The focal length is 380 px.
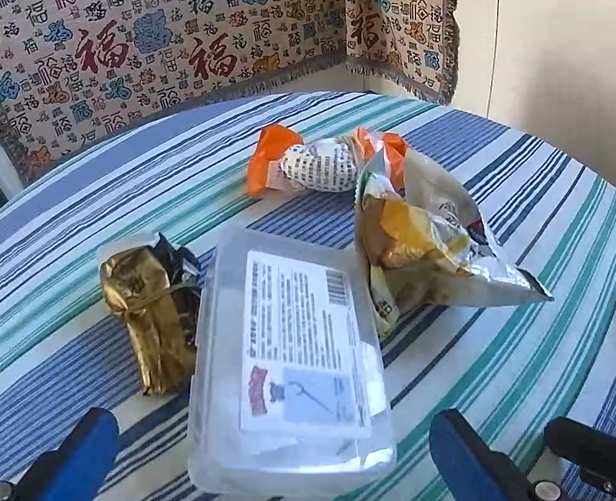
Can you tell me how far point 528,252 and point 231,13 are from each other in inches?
34.56

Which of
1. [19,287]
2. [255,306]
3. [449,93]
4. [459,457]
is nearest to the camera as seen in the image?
[459,457]

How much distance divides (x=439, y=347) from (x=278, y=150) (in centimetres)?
14.7

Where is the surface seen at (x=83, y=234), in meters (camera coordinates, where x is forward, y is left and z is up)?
(0.227, 0.151, 0.015)

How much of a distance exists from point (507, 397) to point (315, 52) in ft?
3.42

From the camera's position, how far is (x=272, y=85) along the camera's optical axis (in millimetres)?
972

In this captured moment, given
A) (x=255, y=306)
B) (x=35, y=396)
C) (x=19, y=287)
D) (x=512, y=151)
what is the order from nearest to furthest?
1. (x=255, y=306)
2. (x=35, y=396)
3. (x=19, y=287)
4. (x=512, y=151)

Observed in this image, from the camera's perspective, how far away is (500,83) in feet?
2.38

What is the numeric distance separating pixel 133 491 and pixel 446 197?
0.17m

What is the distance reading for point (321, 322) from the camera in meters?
0.12

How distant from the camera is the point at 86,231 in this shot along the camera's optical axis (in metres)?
0.23

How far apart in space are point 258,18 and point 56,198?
777mm

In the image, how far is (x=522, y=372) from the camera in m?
0.14

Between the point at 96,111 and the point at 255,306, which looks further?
the point at 96,111

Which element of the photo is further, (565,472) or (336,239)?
(336,239)

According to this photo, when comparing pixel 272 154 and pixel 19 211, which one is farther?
pixel 19 211

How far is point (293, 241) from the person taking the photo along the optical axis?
0.14 m

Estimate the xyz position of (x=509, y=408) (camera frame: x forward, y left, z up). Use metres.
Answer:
(0.127, -0.082, -0.059)

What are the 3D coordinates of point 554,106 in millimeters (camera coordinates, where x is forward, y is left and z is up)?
(625, -508, 311)

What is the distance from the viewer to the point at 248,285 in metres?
0.12

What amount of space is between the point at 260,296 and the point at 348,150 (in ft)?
0.39

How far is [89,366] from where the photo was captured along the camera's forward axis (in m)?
0.15

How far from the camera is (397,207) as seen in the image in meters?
0.14
